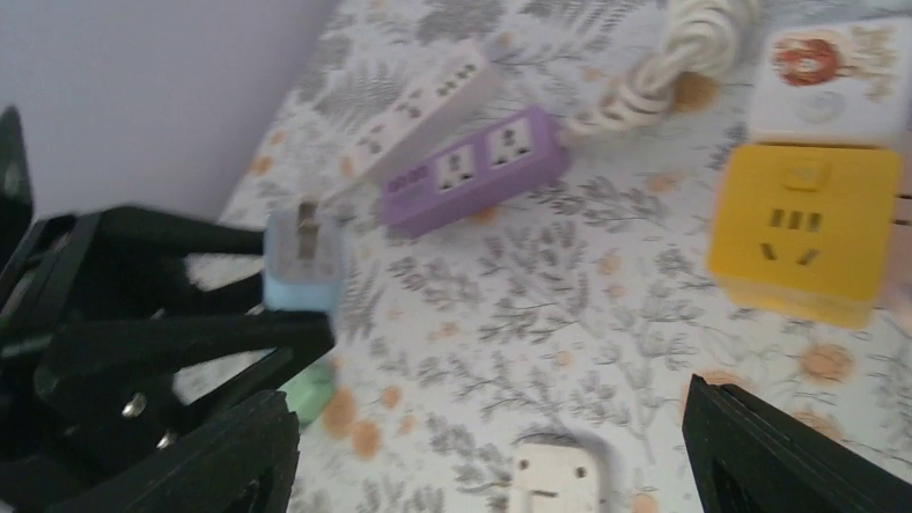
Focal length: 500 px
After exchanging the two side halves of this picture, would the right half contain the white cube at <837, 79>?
No.
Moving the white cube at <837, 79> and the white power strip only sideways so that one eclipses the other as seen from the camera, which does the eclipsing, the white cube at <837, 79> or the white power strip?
The white cube.
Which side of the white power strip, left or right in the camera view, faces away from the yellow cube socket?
Left.
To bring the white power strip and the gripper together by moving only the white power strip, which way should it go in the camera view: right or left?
Right.
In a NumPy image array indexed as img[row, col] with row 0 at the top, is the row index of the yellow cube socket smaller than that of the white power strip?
No.
